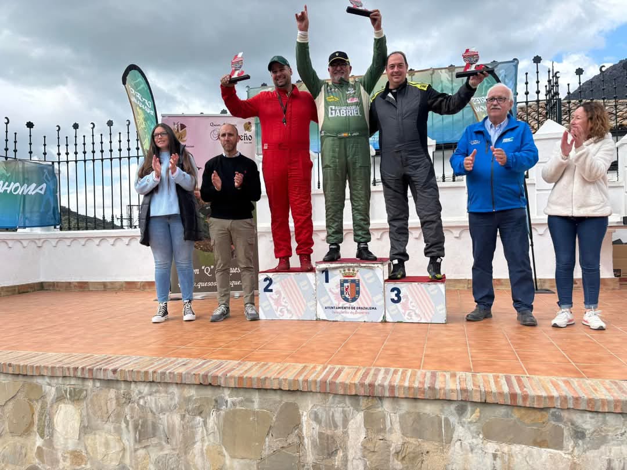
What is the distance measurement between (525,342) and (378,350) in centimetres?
102

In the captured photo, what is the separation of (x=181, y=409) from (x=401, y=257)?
2.23m

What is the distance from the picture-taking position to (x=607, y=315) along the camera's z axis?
3938mm

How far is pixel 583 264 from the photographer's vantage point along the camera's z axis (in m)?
3.39

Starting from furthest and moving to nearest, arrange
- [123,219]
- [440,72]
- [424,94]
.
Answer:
[440,72], [123,219], [424,94]

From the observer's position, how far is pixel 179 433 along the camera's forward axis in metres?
2.56

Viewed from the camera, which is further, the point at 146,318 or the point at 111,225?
the point at 111,225

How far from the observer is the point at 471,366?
247 cm

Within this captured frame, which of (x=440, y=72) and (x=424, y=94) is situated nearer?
(x=424, y=94)

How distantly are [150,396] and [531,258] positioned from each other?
5.15 meters

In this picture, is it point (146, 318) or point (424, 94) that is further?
point (146, 318)

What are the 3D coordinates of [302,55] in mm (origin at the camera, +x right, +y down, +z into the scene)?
(-102, -1611, 3971)

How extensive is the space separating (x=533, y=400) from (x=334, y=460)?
1041 millimetres

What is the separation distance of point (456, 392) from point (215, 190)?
2.84 m

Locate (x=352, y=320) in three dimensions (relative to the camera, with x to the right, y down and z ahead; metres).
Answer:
(0.35, 0.76, 3.92)

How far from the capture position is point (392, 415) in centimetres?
220

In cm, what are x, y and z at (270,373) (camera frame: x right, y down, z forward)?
(-23, 76, 241)

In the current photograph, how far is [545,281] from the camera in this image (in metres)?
5.91

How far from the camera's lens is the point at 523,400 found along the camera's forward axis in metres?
2.03

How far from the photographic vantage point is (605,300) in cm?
486

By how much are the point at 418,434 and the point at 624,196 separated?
7.27 metres

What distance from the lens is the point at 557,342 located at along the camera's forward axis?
2949mm

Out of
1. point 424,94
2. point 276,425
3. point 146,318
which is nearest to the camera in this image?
point 276,425
